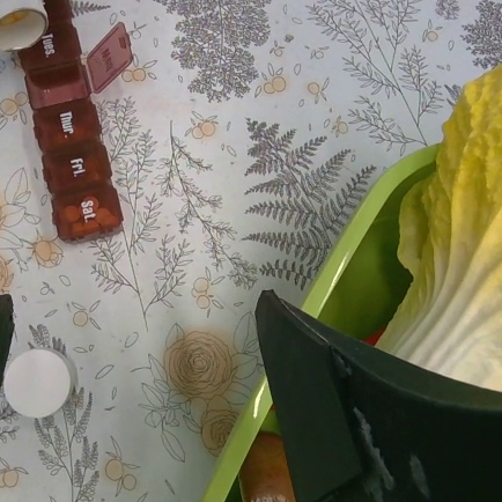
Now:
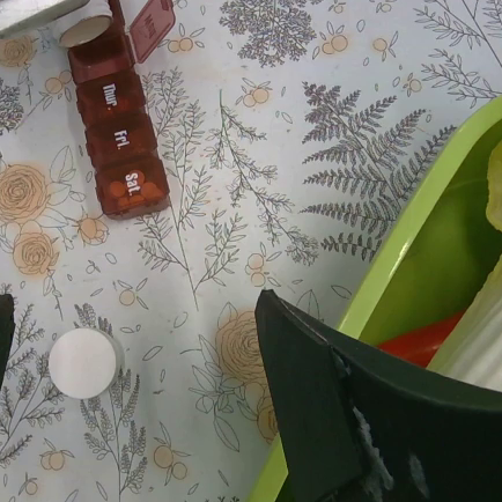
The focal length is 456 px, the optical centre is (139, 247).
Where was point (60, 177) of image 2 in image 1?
[15, 199]
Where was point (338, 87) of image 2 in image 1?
[277, 125]
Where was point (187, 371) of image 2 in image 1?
[137, 388]
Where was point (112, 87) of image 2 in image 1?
[69, 115]
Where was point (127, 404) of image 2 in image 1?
[80, 421]
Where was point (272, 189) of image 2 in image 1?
[217, 217]
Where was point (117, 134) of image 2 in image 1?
[73, 162]
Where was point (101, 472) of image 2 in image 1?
[54, 487]
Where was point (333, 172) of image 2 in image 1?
[271, 204]
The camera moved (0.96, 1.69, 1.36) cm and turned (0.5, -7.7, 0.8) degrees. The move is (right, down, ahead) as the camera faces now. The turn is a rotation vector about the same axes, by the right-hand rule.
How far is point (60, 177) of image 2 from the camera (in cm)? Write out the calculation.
Match in image 1: (15, 199)
Lens distortion: small
Corrected for the turn = (15, 199) rotated by (-0.5, 7.7, -0.8) degrees = (78, 206)
Parallax in y = 206 - 177 = 29 px
Pixels from centre = 206 - 247 = -41 px
Depth = (focal length × move down - pixels from centre × move ahead) / parallax = (456 × 1.69 - (-41) × 1.36) / 29 = (770.64 - (-55.76)) / 29 = 826.4 / 29 = 28.5 cm
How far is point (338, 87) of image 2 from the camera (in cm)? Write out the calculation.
Match in image 1: (277, 125)
Lens distortion: small
Corrected for the turn = (277, 125) rotated by (-0.5, 7.7, -0.8) degrees = (345, 121)
Parallax in y = 121 - 87 = 34 px
Pixels from centre = 121 - 247 = -126 px
Depth = (focal length × move down - pixels from centre × move ahead) / parallax = (456 × 1.69 - (-126) × 1.36) / 34 = (770.64 - (-171.36)) / 34 = 942 / 34 = 27.7 cm
